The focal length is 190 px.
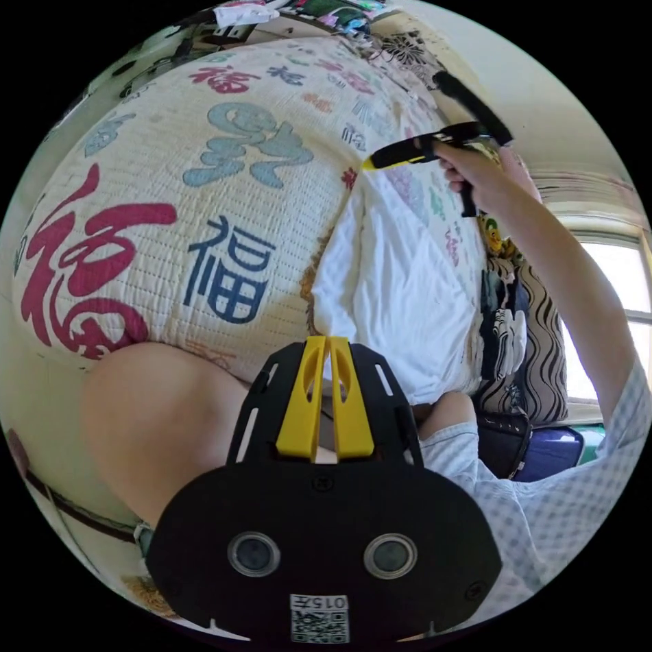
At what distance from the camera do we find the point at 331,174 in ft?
0.75

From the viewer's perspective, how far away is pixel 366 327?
0.26m

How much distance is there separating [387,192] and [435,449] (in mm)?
596

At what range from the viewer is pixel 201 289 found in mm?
147

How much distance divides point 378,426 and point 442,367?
0.49 m

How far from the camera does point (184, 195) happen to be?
13.0 centimetres

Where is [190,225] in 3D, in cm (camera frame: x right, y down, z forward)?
(-12.4, -9.3, 13.7)

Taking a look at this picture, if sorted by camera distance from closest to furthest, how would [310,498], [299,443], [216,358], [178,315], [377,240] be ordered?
1. [310,498]
2. [299,443]
3. [178,315]
4. [216,358]
5. [377,240]

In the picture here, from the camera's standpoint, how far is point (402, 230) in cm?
33.1

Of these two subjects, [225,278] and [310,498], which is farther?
[225,278]

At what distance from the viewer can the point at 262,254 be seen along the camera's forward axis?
180 mm

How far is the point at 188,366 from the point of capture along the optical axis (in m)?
0.15

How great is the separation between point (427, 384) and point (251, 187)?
1.648 feet

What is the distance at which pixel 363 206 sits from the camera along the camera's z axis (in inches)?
10.39

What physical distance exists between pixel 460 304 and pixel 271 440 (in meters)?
0.67

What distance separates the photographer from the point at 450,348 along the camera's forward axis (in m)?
0.48

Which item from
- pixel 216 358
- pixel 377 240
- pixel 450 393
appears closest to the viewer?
pixel 216 358

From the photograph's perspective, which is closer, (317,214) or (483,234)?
(317,214)

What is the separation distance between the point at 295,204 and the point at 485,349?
0.88 m

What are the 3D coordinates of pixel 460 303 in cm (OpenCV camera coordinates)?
(43.8, -7.6, 53.5)

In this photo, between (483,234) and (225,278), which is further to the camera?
(483,234)

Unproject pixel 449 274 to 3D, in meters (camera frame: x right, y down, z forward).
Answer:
(0.352, -0.149, 0.472)

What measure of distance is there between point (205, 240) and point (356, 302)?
0.19 m
